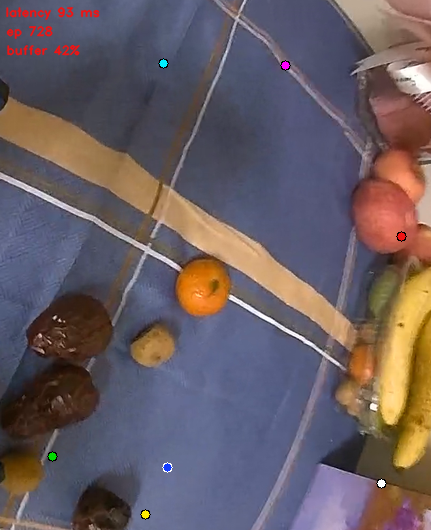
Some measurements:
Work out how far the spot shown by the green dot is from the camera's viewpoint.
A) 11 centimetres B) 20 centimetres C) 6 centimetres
B) 20 centimetres

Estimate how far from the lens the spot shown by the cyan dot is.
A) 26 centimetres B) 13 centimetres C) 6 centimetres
A) 26 centimetres

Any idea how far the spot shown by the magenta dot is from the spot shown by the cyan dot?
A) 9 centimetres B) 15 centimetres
B) 15 centimetres

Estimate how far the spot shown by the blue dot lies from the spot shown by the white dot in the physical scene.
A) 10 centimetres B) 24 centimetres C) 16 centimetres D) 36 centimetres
B) 24 centimetres

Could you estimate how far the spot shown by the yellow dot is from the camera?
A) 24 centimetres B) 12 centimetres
A) 24 centimetres

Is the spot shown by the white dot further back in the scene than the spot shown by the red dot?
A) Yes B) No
B) No

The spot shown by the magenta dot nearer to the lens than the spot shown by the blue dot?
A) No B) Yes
A) No

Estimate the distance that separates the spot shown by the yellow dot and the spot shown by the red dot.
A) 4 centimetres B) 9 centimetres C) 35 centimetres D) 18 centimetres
C) 35 centimetres

